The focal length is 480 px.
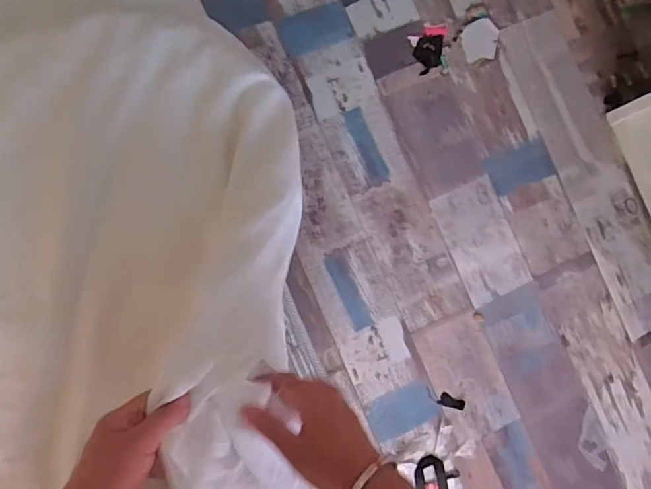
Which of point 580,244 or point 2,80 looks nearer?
point 2,80

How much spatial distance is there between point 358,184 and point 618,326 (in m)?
0.731

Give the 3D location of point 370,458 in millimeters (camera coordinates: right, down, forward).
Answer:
(36, 174, 388)

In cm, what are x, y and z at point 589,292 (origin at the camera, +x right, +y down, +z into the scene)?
(64.9, 11.8, 117.7)

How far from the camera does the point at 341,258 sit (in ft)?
3.700

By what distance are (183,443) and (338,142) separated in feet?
2.776

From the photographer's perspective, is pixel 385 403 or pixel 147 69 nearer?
pixel 147 69

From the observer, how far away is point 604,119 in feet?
3.822

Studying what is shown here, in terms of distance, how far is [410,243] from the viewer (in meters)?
1.139

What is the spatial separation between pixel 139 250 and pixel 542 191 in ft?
3.195

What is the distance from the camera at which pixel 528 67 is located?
1.166 m

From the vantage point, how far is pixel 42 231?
1.763 ft

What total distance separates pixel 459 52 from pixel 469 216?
39.4 centimetres

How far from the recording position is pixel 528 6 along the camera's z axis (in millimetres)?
1143

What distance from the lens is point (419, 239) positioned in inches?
45.15

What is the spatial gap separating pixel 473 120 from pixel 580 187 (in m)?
0.315

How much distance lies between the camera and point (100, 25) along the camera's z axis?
53.9 centimetres

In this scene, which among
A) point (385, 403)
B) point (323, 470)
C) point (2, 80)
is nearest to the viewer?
point (323, 470)

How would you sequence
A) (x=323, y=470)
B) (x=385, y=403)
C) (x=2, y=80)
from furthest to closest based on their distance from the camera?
(x=385, y=403) > (x=2, y=80) > (x=323, y=470)

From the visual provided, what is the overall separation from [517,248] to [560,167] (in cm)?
23.2

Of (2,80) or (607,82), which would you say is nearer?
(2,80)

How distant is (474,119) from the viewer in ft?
3.770

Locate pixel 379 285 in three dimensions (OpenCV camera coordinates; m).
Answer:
(0.129, 0.096, 1.134)
